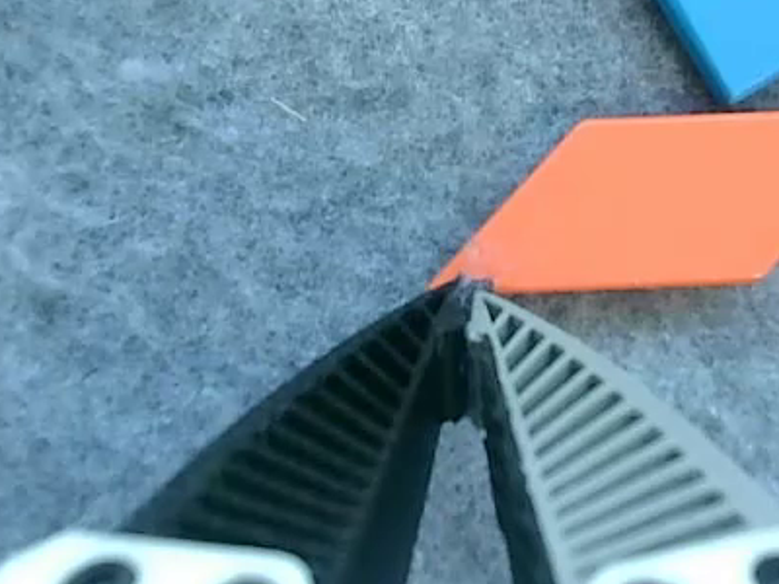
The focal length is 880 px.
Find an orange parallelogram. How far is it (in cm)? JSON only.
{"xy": [676, 201], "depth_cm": 12.7}
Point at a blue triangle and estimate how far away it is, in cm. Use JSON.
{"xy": [756, 6], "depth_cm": 13.0}
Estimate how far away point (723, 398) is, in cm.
13.3
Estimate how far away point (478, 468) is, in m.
0.132
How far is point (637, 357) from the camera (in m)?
0.134
